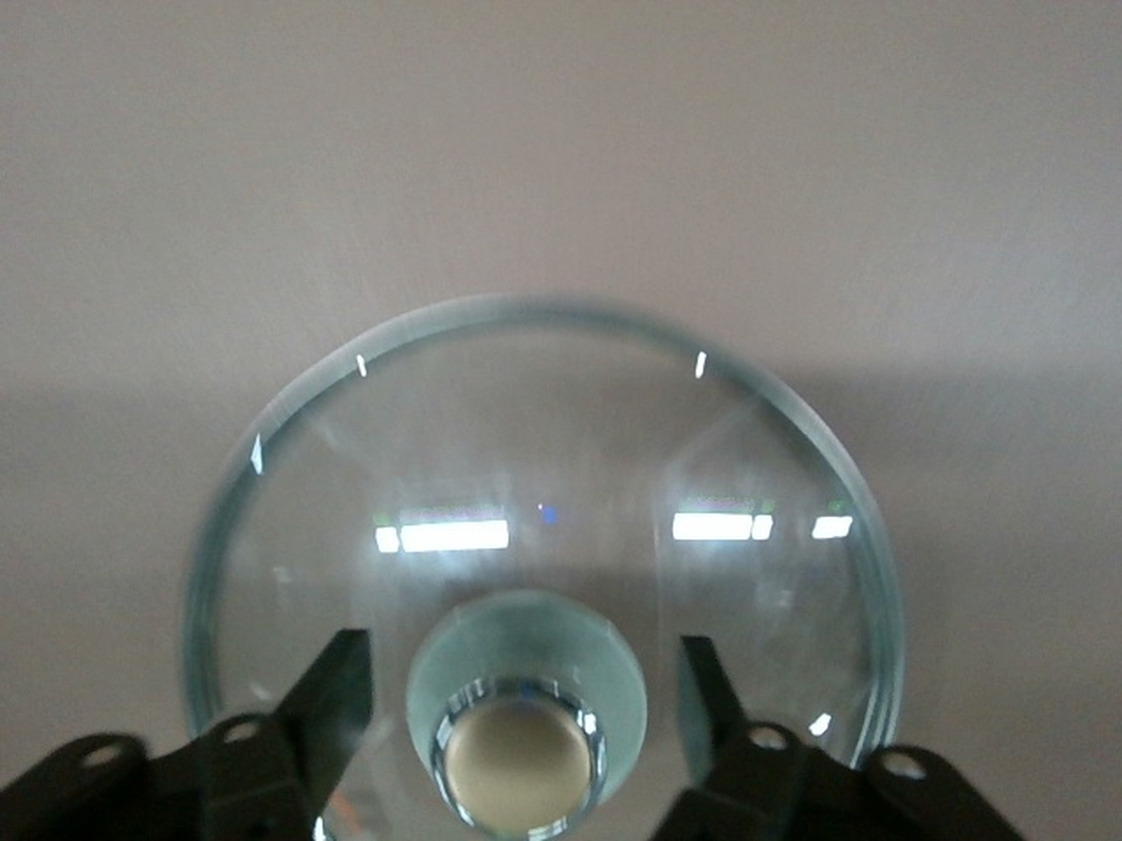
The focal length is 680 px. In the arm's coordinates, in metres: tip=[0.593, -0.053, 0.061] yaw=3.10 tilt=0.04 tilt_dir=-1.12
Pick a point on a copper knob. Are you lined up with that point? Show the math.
Copper knob: at (521, 754)
Where the gripper would land: (523, 684)
Offset right in the picture ≈ 0.000 m
Offset up in the picture ≈ -0.013 m
Picture right, in the arm's axes = (cos(yaw), sin(yaw)) = (cos(3.10), sin(3.10)) = (-0.999, 0.042)
Picture up, in the arm's axes = (-sin(yaw), cos(yaw)) = (-0.042, -0.999)
Move = offset right * picture right + offset up * picture up = 0.000 * (-0.999, 0.042) + (-0.013) * (-0.042, -0.999) = (0.001, 0.013) m
Goal = tip + move = (0.593, -0.053) + (0.001, 0.013) = (0.594, -0.040) m
Distance to move = sqrt(0.001^2 + 0.013^2) = 0.013 m
Lined up (within 0.02 m)? 0.013 < 0.02, so yes
